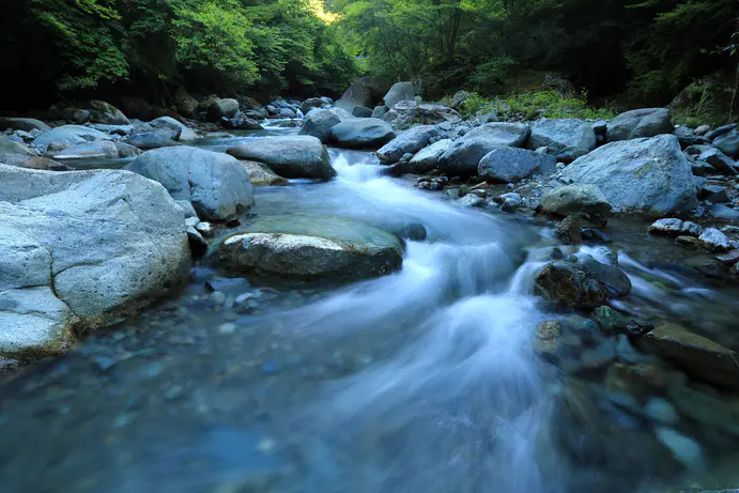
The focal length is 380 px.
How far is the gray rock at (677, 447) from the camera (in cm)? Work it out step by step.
Endpoints: (656, 428), (703, 463)
Real size ≈ 27.3 cm
Size in the image = √((703 − 656)² + (463 − 428)²) = 59 px
Distance = focal length × real size ÷ size in the image = 380 × 27.3 ÷ 59 = 175.8 cm
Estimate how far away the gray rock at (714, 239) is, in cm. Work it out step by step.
Endpoints: (698, 239), (729, 239)
Real size ≈ 31.7 cm
Size in the image = 729 − 698 = 31 px
Distance = focal length × real size ÷ size in the image = 380 × 31.7 ÷ 31 = 388.6 cm
